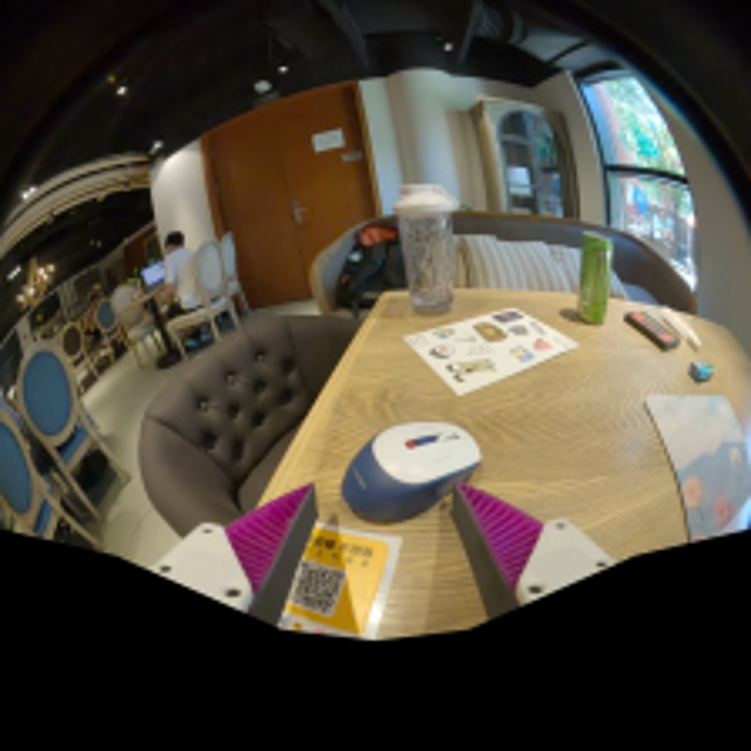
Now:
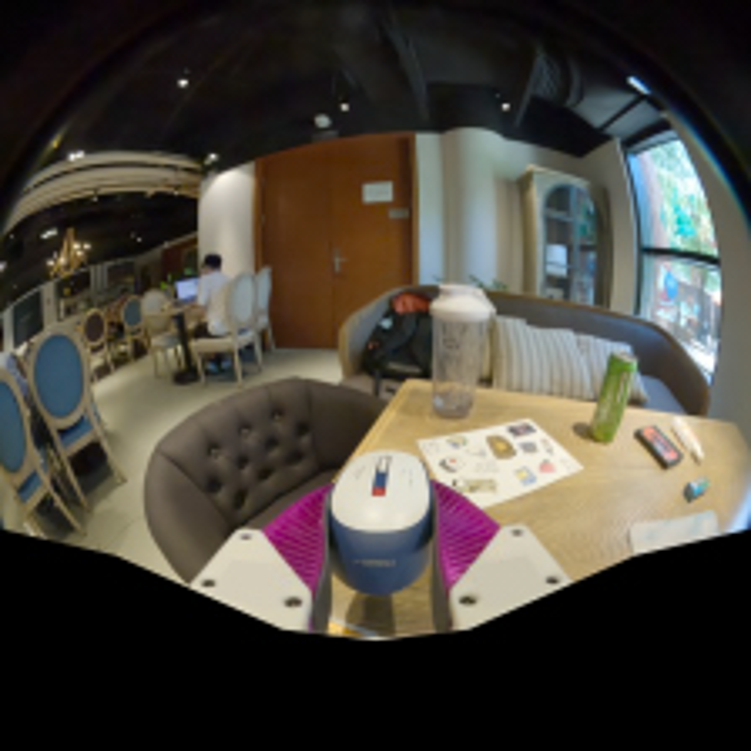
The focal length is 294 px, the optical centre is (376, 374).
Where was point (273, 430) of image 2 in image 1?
[259, 371]
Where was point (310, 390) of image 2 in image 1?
[288, 324]
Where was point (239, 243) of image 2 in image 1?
[197, 218]
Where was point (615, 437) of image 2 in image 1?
[605, 320]
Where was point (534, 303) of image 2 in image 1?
[502, 219]
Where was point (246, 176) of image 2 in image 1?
[193, 153]
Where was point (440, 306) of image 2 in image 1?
[403, 204]
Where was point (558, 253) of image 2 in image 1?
[519, 174]
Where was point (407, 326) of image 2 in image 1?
[377, 256]
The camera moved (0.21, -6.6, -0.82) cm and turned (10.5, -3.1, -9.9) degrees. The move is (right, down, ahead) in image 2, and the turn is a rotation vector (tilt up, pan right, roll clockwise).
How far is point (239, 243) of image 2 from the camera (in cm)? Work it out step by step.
Same point in image 1: (197, 218)
Lens distortion: too large to triangulate
Estimated depth ≈ 303.8 cm
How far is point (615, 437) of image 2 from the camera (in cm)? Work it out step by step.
Same point in image 1: (605, 320)
Lens distortion: too large to triangulate
Estimated depth ≈ 38.3 cm
